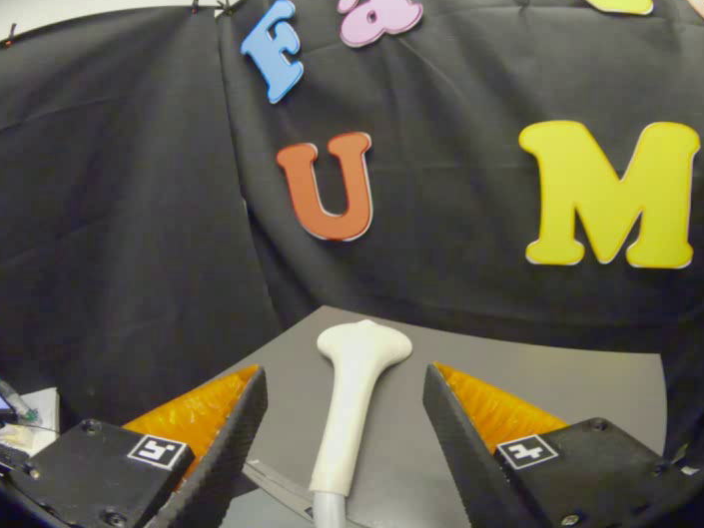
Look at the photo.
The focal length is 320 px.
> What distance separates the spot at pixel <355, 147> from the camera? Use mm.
~698 millimetres
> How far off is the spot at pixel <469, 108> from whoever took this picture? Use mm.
~531 millimetres
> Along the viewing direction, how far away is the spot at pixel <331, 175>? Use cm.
~77.4 centimetres
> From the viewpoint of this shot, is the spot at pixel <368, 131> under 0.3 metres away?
no
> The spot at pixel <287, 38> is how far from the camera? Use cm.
~65.2 centimetres
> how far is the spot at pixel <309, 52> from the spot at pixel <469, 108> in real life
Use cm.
~45.4 centimetres
